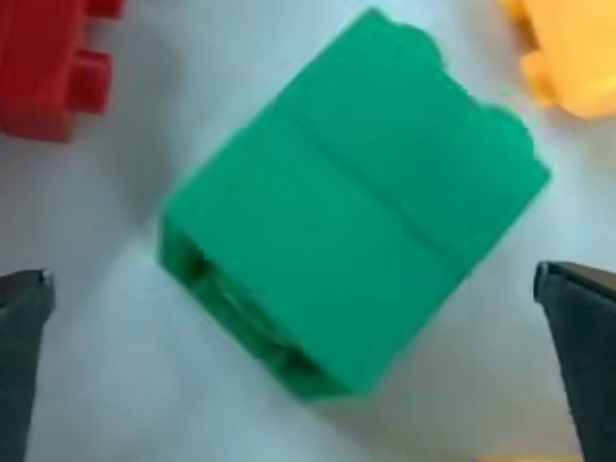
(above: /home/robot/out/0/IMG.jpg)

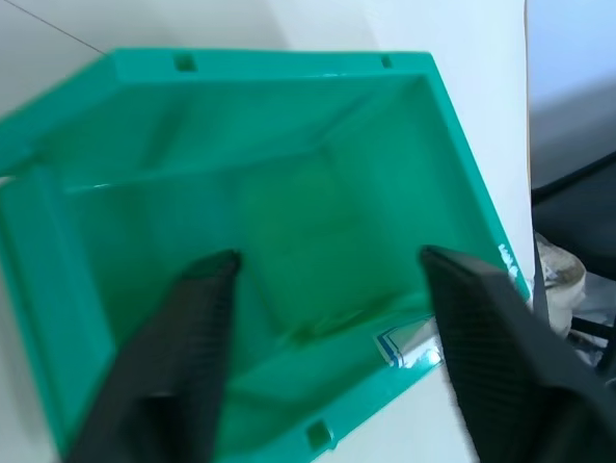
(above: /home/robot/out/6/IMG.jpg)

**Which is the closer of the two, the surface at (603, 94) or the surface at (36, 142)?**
The surface at (36, 142)

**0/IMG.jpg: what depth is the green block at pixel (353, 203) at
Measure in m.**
0.102 meters

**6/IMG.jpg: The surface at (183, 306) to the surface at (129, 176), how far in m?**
0.099 meters

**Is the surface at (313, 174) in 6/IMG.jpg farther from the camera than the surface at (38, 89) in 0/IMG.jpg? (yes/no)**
Yes

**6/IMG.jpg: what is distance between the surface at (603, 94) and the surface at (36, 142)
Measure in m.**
1.011 meters

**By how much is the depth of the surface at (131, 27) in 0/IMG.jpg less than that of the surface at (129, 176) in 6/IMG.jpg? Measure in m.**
0.030 meters

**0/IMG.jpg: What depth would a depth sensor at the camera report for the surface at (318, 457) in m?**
0.116 meters

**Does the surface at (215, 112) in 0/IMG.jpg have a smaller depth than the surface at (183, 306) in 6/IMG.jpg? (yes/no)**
No

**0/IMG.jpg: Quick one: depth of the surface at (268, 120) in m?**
0.102 meters

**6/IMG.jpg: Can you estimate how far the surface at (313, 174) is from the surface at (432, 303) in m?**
0.133 meters

